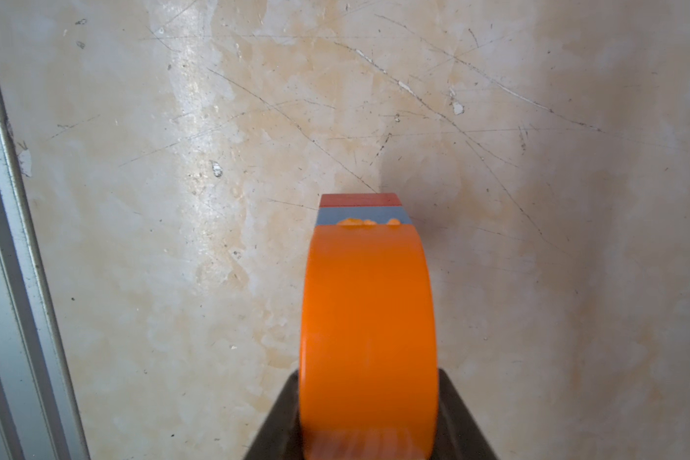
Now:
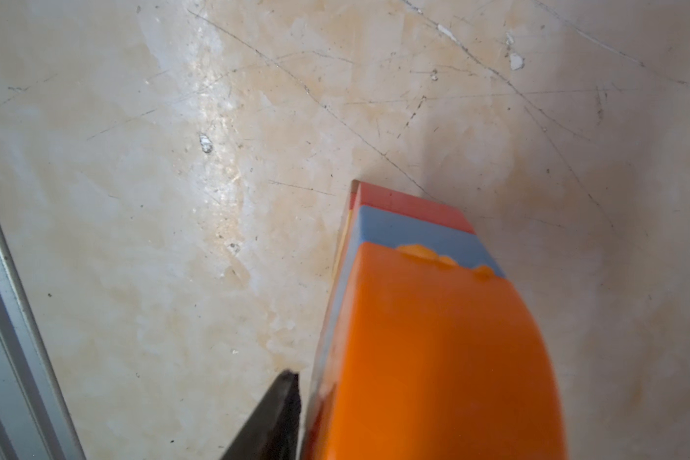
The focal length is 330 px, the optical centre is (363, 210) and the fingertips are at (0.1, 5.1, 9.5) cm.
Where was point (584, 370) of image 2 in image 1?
[530, 356]
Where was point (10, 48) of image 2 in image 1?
[62, 95]
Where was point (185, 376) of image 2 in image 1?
[188, 372]
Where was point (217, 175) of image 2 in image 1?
[225, 195]
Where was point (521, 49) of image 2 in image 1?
[461, 99]
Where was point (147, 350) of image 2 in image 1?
[155, 348]
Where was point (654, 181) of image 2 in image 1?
[569, 198]
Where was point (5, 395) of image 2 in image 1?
[20, 394]
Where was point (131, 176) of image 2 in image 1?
[153, 195]
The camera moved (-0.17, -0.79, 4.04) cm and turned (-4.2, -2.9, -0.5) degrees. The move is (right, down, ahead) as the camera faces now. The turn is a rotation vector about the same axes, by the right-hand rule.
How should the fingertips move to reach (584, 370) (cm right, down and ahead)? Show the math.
Match in image 1: (530, 356)
Lens distortion: small
With the camera's turn undone = (530, 356) rotated by (4.2, 2.9, 0.5) degrees = (545, 333)
Shift in x = 545 - 584 = -39 px
Pixels from centre = 545 - 363 = 182 px
Depth = (focal length * move right - pixels from centre * move ahead) / shift = (330 * (-0.17) - 182 * 4.04) / (-39) = (-56.1 - 735.28) / (-39) = -791.38 / (-39) = 20.3 cm
Right of the camera ~ 13.6 cm
Down from the camera ~ 9.2 cm
Offset = (right, down, depth) - fingertips = (13.6, 9.2, 20.3) - (0.1, 5.1, 9.5) = (13.5, 4.1, 10.8) cm
Would closing now pinch that exact spot? no
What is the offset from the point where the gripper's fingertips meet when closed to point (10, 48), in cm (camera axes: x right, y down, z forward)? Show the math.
Match in image 1: (62, 95)
Lens distortion: small
With the camera's turn undone = (62, 95) rotated by (4.2, 2.9, 0.5) degrees = (85, 70)
Shift in x = 85 - 10 = 75 px
Pixels from centre = 85 - 363 = -278 px
Depth = (focal length * move right - pixels from centre * move ahead) / shift = (330 * (-0.17) - (-278) * 4.04) / 75 = (-56.1 - (-1123.12)) / 75 = 1067.02 / 75 = 14.2 cm
Right of the camera ~ -15.3 cm
Down from the camera ~ -6.5 cm
Offset = (right, down, depth) - fingertips = (-15.3, -6.5, 14.2) - (0.1, 5.1, 9.5) = (-15.4, -11.6, 4.7) cm
Would closing now pinch that exact spot? no
